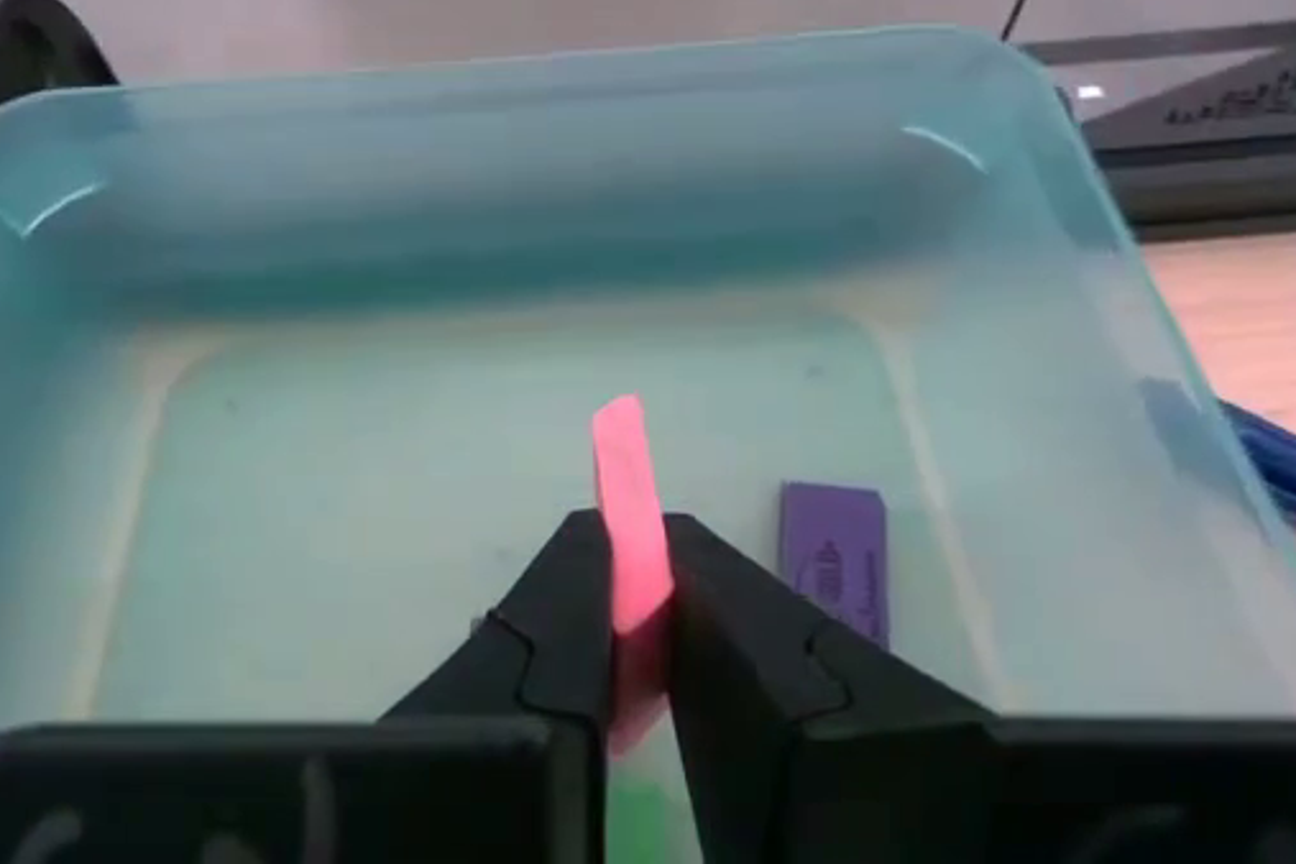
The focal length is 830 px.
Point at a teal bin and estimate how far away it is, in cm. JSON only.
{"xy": [70, 249], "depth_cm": 17.0}
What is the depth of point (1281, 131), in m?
0.193
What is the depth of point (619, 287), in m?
0.194
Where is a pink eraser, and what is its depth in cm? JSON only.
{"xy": [624, 530], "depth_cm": 9.7}
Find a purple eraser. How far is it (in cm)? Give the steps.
Location: (834, 561)
Opposite edges: (781, 566), (886, 563)
Span in pixels = sqrt((886 - 781)**2 + (566 - 563)**2) = 105 px
True span ~ 1.9 cm
Distance = focal length * true span / span in pixels = 830 * 1.9 / 105 = 15.0 cm
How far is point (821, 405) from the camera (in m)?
0.179
